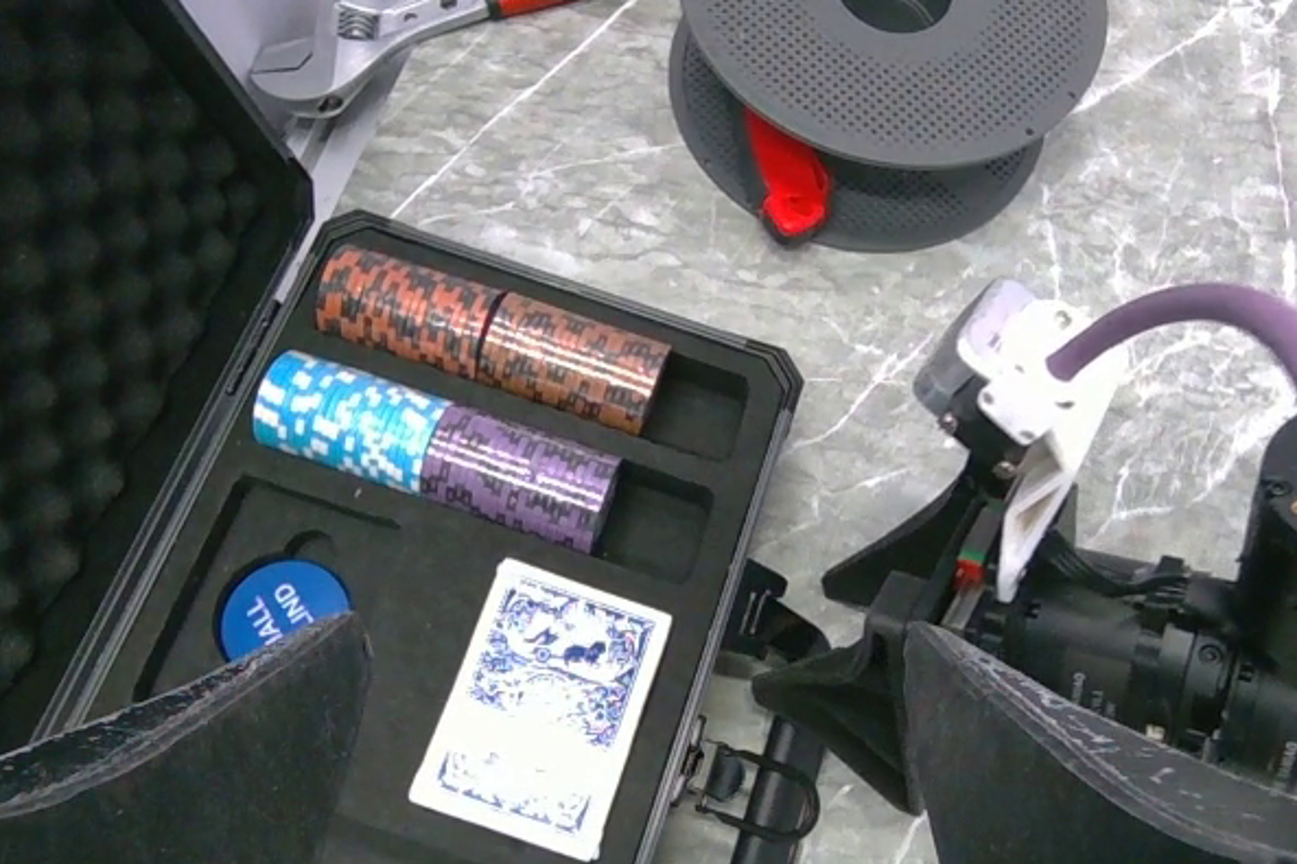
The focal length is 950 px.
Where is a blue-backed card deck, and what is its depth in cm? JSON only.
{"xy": [541, 711], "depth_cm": 33.1}
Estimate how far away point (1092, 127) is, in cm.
49.7
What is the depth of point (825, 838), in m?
0.384
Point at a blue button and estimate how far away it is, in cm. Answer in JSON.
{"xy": [289, 591], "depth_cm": 36.2}
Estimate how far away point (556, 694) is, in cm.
33.3
